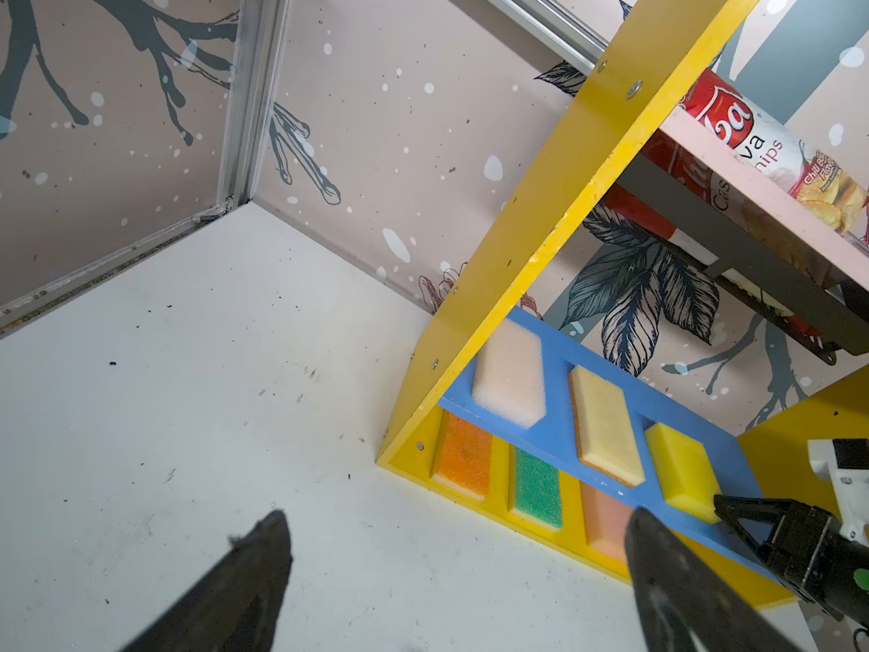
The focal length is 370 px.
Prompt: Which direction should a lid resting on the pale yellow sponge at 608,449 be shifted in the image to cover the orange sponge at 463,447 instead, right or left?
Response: left

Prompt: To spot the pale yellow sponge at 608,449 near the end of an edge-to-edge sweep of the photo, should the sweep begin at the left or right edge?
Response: left

